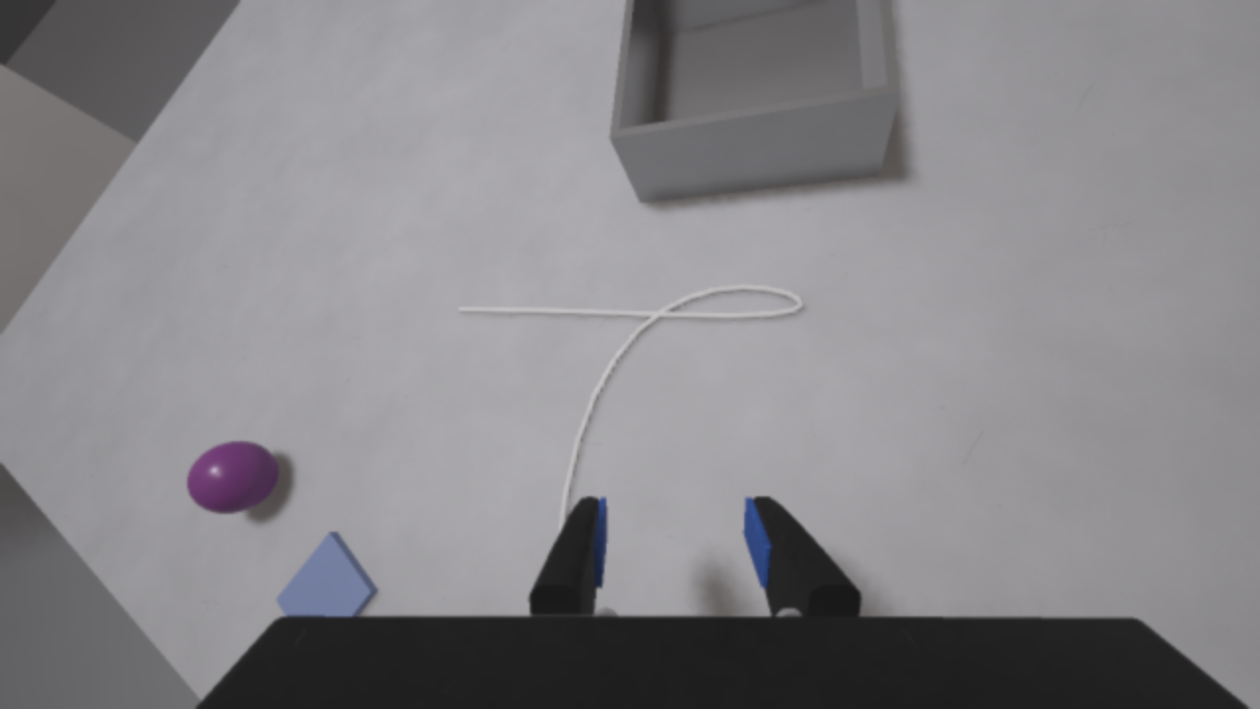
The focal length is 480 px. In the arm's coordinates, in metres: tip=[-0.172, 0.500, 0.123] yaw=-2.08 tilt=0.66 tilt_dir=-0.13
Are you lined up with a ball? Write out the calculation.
Ball: pixel (233, 477)
Spot straight below the gripper: (715, 517)
Error right in the picture ≈ -0.268 m
Error up in the picture ≈ 0.022 m
Picture right, in the arm's axes = (cos(yaw), sin(yaw)) = (cos(-2.08), sin(-2.08)) = (-0.487, -0.873)
Picture up, in the arm's axes = (-sin(yaw), cos(yaw)) = (0.873, -0.487)
Move = error right × picture right + error up × picture up = -0.268 × (-0.487, -0.873) + 0.022 × (0.873, -0.487) = (0.150, 0.223) m
Goal = tip + move = (-0.172, 0.500) + (0.150, 0.223) = (-0.022, 0.723) m
Length of the move = √(0.150² + 0.223²) = 0.269 m
Lined up (within 0.02 m)? 0.269 ≥ 0.02, so no
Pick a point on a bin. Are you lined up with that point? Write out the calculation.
Bin: pixel (749, 69)
Spot straight below the gripper: (715, 517)
Error right in the picture ≈ 0.035 m
Error up in the picture ≈ 0.259 m
Picture right, in the arm's axes = (cos(yaw), sin(yaw)) = (cos(-2.08), sin(-2.08)) = (-0.487, -0.873)
Picture up, in the arm's axes = (-sin(yaw), cos(yaw)) = (0.873, -0.487)
Move = error right × picture right + error up × picture up = 0.035 × (-0.487, -0.873) + 0.259 × (0.873, -0.487) = (0.209, -0.157) m
Goal = tip + move = (-0.172, 0.500) + (0.209, -0.157) = (0.037, 0.343) m
Length of the move = √(0.209² + (-0.157)²) = 0.261 m
Lined up (within 0.02 m)? 0.261 ≥ 0.02, so no
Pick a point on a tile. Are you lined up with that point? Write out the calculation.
Tile: pixel (327, 583)
Spot straight below the gripper: (715, 517)
Error right in the picture ≈ -0.216 m
Error up in the picture ≈ -0.034 m
Picture right, in the arm's axes = (cos(yaw), sin(yaw)) = (cos(-2.08), sin(-2.08)) = (-0.487, -0.873)
Picture up, in the arm's axes = (-sin(yaw), cos(yaw)) = (0.873, -0.487)
Move = error right × picture right + error up × picture up = -0.216 × (-0.487, -0.873) + (-0.034) × (0.873, -0.487) = (0.076, 0.205) m
Goal = tip + move = (-0.172, 0.500) + (0.076, 0.205) = (-0.096, 0.705) m
Length of the move = √(0.076² + 0.205²) = 0.219 m
Lined up (within 0.02 m)? 0.219 ≥ 0.02, so no
